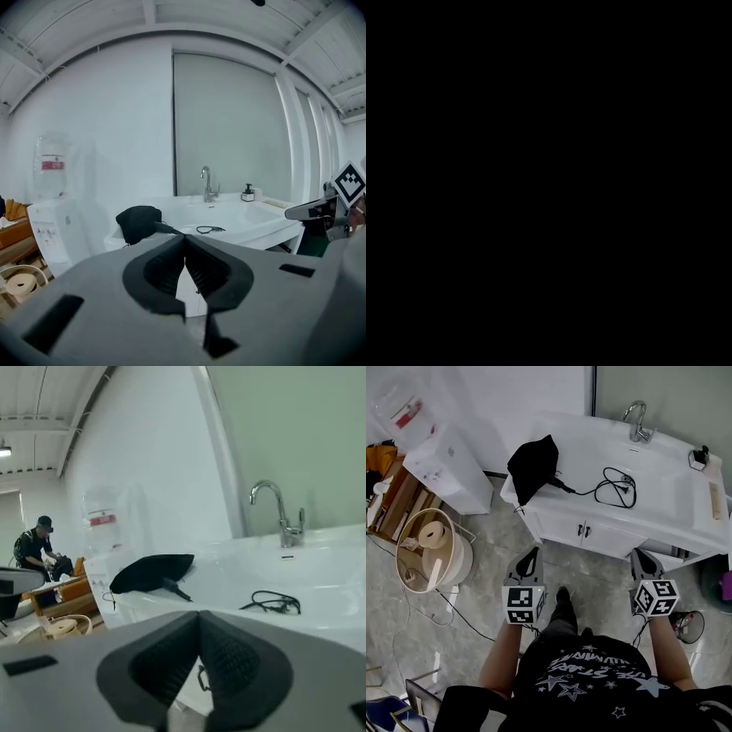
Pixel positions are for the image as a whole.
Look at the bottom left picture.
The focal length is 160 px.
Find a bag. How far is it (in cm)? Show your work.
Pixel: (153, 572)
Endpoints: (116, 573), (182, 577)
Span in the image = √((182 − 116)² + (577 − 573)²) = 66 px
Real span ≈ 21.3 cm
Distance = focal length × real span ÷ span in the image = 160 × 21.3 ÷ 66 = 51.6 cm
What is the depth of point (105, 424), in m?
1.434
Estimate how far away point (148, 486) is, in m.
1.111
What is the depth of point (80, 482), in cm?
225.0
